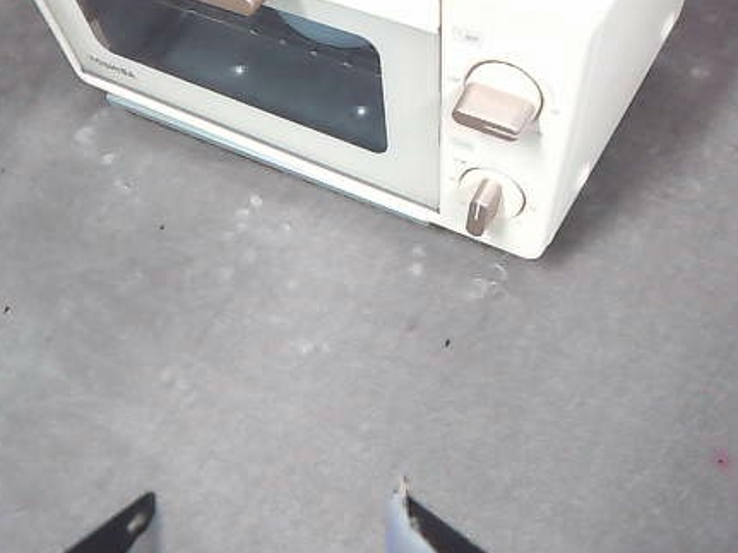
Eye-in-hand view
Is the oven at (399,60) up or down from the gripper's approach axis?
Up.
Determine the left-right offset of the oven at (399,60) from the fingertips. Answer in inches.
2.4 in to the right.
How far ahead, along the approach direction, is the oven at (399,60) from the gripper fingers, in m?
~0.288 m.
